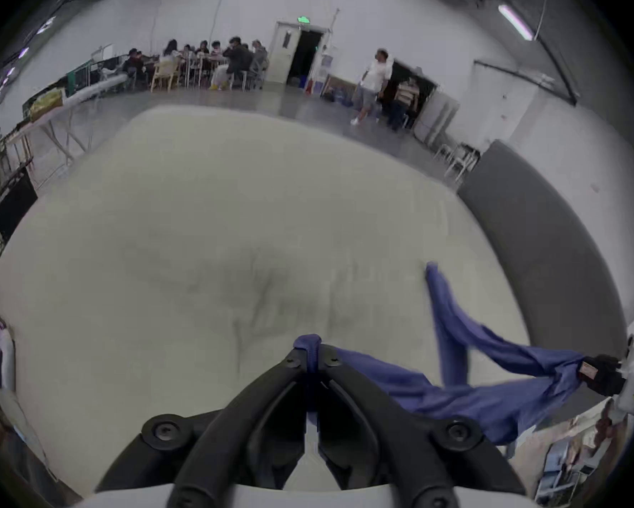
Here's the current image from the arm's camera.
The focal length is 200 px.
Okay, point (198, 132) versus point (185, 183): which one's closer to the camera?
point (185, 183)
How far is point (260, 345) from where the picture was taken? Give it in mm. Just the number.
281
Give me the range from the camera to point (437, 118). Give it in mm. Just the number.
4405
